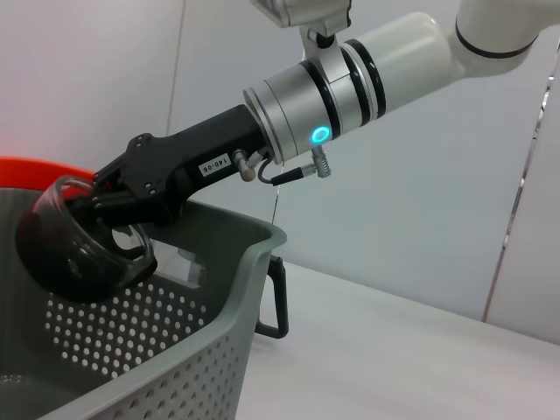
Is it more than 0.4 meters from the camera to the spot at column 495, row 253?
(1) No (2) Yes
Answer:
2
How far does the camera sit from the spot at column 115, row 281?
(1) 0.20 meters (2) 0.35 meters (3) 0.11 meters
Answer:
2
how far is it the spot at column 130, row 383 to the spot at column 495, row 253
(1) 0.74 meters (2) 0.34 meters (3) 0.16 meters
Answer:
1
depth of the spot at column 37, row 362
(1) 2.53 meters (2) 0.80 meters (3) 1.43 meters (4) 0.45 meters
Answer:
4
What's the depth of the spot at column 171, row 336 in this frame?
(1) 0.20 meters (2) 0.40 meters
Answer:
2
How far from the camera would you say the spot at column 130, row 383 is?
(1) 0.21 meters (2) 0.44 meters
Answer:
1
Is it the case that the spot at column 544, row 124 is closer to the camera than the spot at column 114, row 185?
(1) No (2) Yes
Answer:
1
